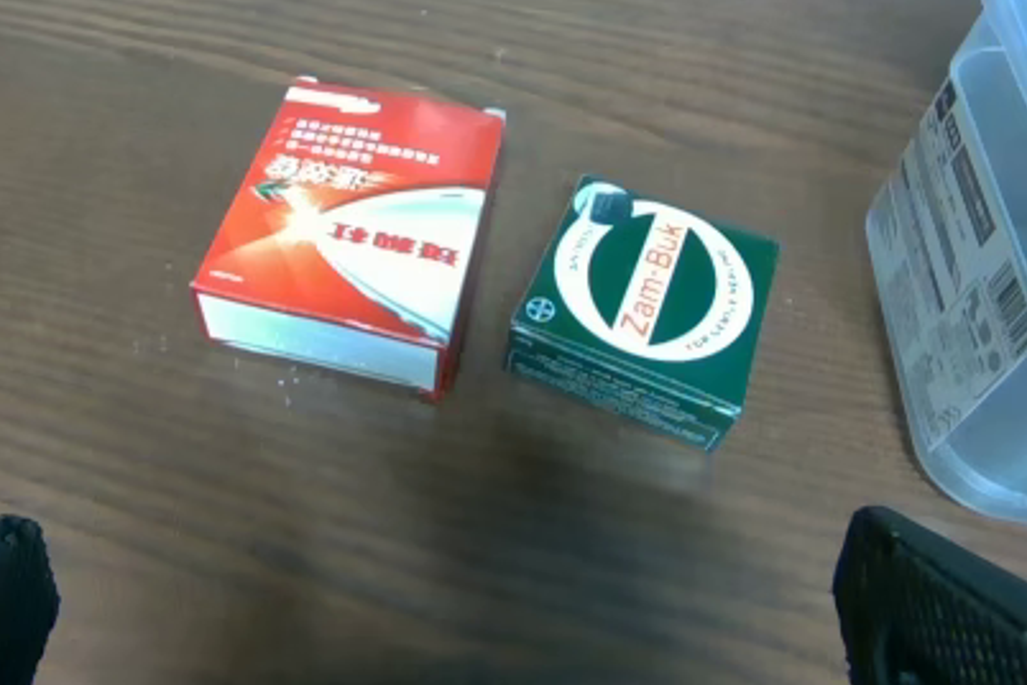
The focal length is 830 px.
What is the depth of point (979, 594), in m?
0.07
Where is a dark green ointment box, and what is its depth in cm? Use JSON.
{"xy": [642, 302], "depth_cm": 22.7}
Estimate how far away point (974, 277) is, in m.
0.20
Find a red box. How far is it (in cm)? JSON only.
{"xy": [330, 282], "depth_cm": 22.3}
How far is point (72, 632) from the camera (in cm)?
19.4
